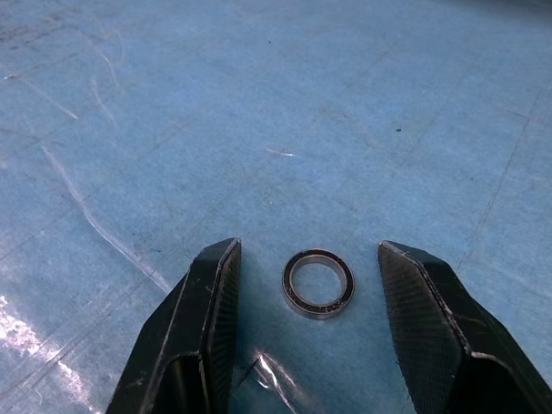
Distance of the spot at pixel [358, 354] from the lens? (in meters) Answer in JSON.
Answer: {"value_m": 0.095}
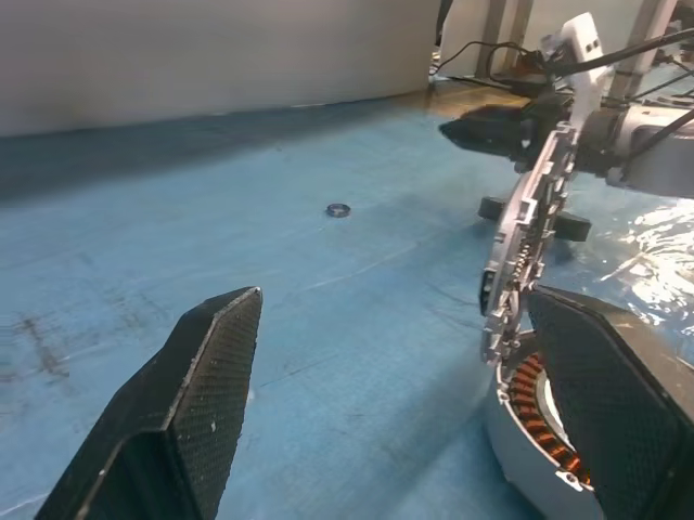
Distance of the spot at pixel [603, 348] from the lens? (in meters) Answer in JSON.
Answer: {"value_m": 0.074}
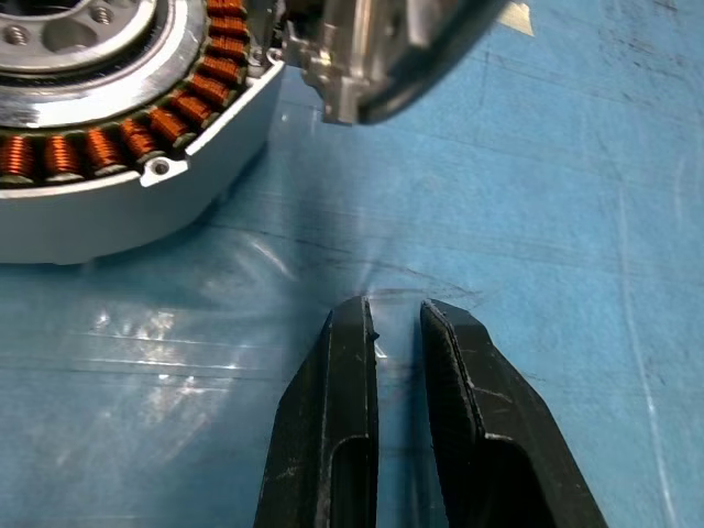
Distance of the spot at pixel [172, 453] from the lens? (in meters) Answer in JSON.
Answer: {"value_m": 0.084}
